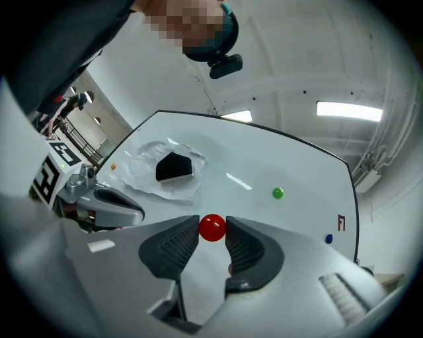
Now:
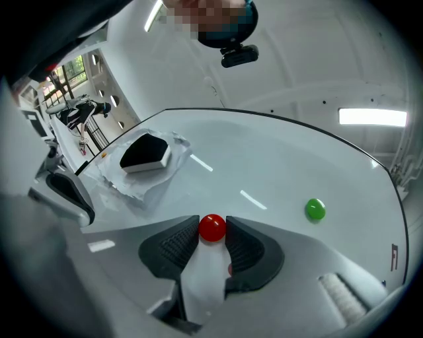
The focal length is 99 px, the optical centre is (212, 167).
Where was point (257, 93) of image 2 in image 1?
[240, 81]
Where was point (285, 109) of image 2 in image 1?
[267, 97]
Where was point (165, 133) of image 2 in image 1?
[177, 145]
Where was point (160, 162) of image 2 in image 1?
[191, 174]
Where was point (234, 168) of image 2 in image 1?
[236, 174]
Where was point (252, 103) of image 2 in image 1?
[235, 91]
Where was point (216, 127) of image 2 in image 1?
[217, 140]
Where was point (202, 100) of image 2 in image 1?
[185, 90]
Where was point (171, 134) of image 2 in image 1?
[184, 147]
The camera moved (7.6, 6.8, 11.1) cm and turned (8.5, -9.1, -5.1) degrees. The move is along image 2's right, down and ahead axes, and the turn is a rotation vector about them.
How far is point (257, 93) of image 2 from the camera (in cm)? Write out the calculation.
Match in image 1: (240, 81)
Lens distortion: too large to triangulate
Estimated depth ≈ 171.8 cm
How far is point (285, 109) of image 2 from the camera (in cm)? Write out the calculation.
Match in image 1: (267, 97)
Lens distortion: too large to triangulate
Estimated depth ≈ 161.1 cm
